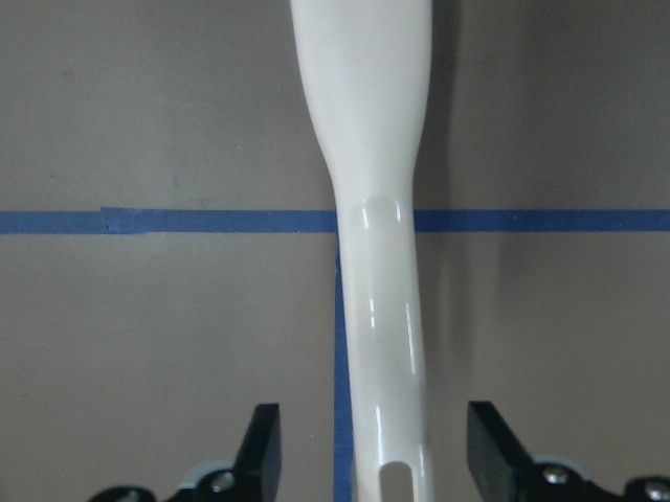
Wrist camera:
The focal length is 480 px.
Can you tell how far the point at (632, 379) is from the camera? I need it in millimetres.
237

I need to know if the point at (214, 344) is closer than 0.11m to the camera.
nope

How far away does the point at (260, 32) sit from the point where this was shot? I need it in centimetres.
17.8

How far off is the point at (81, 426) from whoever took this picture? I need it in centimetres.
23.6

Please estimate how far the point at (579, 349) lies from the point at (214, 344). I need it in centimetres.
17.2

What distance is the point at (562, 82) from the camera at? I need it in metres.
0.188

